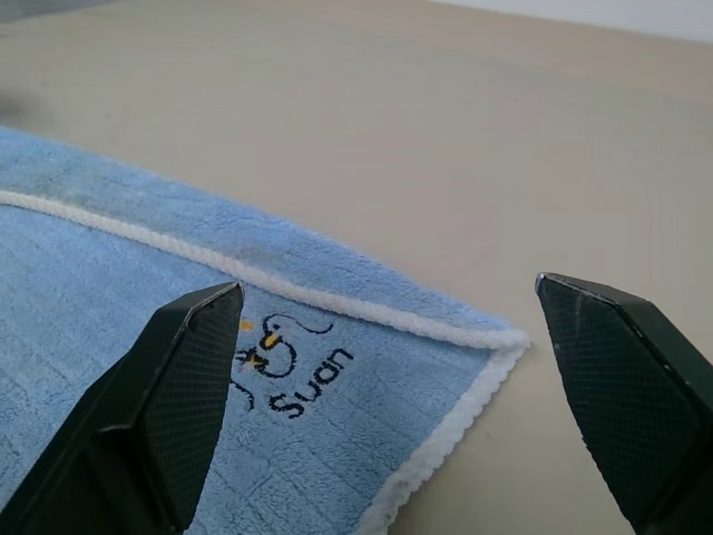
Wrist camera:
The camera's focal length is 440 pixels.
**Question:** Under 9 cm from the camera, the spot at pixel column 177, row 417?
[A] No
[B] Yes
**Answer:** [B] Yes

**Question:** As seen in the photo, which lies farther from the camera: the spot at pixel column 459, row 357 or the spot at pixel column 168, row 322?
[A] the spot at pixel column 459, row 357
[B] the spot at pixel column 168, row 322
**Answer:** [A] the spot at pixel column 459, row 357

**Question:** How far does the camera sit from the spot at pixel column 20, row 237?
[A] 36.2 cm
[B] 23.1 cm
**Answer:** [B] 23.1 cm

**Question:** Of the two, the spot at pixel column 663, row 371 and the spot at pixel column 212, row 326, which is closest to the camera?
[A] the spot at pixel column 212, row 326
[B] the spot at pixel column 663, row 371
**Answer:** [B] the spot at pixel column 663, row 371

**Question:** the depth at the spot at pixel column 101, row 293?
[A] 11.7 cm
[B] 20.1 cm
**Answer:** [B] 20.1 cm

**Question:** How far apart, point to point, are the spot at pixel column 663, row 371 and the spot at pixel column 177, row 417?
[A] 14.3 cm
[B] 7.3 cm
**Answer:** [B] 7.3 cm

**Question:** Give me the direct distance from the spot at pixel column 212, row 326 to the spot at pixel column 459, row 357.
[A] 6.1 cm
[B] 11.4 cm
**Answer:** [B] 11.4 cm

